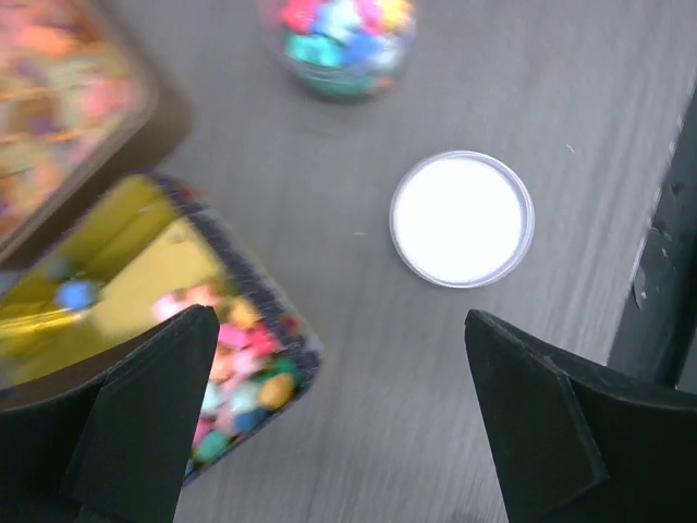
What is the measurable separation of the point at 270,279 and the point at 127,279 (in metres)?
0.11

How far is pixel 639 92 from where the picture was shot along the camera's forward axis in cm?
25.8

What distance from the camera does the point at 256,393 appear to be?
0.28 meters

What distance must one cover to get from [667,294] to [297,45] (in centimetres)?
28.2

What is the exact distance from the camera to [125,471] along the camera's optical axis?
0.09 meters

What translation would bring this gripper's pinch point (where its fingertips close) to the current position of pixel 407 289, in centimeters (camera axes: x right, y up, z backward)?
(4.2, 0.1, -13.6)

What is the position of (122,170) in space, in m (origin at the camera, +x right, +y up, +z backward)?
(-0.153, 0.063, -0.285)

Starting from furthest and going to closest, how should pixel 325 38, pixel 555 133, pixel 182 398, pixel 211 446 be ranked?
pixel 211 446 → pixel 555 133 → pixel 325 38 → pixel 182 398

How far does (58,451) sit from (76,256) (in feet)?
0.89

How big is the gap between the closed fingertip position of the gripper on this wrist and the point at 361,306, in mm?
143

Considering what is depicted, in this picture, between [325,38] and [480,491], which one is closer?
[325,38]

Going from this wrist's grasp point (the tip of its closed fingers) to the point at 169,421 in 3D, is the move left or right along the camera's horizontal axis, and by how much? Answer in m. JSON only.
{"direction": "left", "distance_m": 0.043}

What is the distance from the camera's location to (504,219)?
27.3 cm

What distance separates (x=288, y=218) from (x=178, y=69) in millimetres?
134

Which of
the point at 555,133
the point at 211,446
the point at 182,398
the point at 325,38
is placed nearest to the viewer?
the point at 182,398

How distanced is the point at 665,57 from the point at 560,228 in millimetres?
118

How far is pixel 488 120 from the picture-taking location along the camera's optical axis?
272 millimetres

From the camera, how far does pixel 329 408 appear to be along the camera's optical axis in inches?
11.74

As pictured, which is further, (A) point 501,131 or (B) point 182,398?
(A) point 501,131

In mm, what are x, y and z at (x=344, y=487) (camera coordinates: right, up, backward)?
(-3, -158, -300)

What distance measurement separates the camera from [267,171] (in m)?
0.30

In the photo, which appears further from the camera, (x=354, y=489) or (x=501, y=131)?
(x=354, y=489)

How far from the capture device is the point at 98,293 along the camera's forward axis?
1.039 ft

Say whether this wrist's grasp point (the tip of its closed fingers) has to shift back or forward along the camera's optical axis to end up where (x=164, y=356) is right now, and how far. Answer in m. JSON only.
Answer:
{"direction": "back", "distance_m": 0.042}

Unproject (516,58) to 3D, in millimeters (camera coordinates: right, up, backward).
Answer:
(105, 130, -267)

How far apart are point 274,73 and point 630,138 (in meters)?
0.23

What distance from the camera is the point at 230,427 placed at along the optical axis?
11.06 inches
